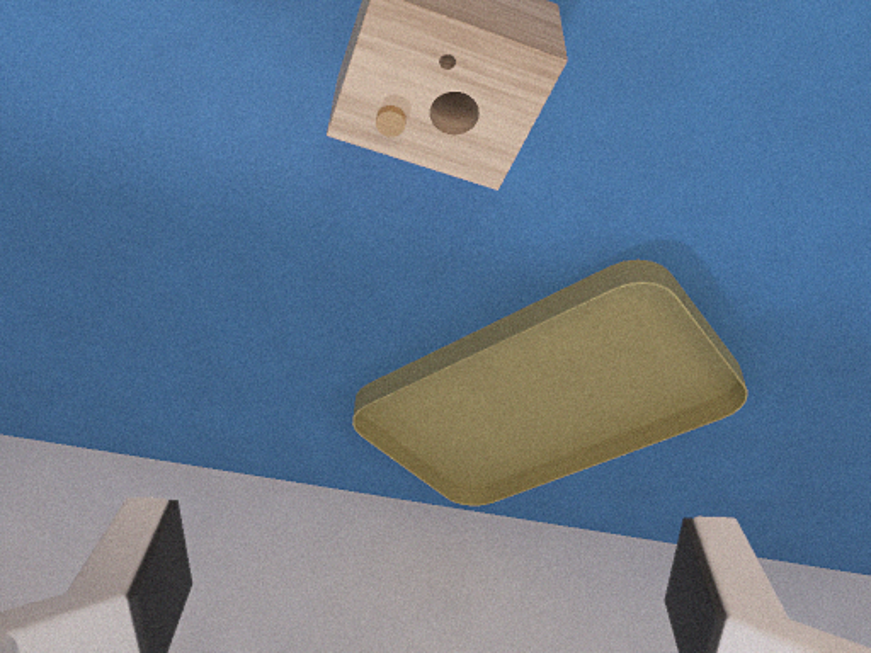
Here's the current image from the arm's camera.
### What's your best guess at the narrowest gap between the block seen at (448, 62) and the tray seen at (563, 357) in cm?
15 cm

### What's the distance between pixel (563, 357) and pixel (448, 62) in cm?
32 cm

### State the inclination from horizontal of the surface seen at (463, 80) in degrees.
0°

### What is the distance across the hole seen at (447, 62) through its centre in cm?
1 cm

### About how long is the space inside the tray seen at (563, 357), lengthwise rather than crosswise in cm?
30 cm

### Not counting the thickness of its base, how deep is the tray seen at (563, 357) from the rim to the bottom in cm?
2 cm

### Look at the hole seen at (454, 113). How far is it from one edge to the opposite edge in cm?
3 cm

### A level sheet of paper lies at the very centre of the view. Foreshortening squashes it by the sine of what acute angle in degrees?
43°

